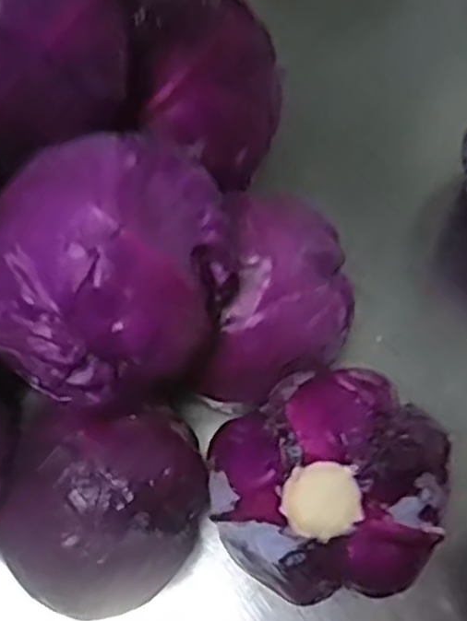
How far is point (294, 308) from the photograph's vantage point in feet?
1.076

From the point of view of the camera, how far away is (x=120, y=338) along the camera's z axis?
0.828ft

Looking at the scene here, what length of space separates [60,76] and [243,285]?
0.361 ft

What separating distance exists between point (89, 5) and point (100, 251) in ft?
0.373

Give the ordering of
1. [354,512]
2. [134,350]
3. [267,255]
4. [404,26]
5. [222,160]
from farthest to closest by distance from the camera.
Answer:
[404,26] > [222,160] > [267,255] > [354,512] > [134,350]

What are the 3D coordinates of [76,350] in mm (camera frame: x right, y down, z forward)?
(-55, 14, 255)

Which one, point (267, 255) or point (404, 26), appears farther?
point (404, 26)

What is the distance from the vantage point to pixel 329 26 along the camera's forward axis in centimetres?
52.2

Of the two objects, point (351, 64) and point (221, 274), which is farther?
point (351, 64)

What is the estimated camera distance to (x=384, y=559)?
29.8cm

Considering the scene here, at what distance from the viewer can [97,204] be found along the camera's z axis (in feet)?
0.821

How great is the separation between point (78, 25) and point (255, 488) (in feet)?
0.632

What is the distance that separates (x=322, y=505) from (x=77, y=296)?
12.7 centimetres

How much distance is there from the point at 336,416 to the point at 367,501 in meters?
0.037

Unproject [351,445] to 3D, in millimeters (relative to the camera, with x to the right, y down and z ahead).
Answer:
(47, 55, 301)

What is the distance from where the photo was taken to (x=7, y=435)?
11.28 inches

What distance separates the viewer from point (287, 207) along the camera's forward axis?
35.0 cm

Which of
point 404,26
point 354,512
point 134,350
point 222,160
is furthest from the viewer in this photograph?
point 404,26

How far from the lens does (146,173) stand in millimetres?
267

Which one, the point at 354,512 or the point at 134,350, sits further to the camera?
the point at 354,512

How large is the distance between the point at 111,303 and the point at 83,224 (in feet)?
0.090

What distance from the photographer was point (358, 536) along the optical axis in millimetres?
292

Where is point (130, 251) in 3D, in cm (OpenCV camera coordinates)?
(-3.5, -1.9, 25.0)
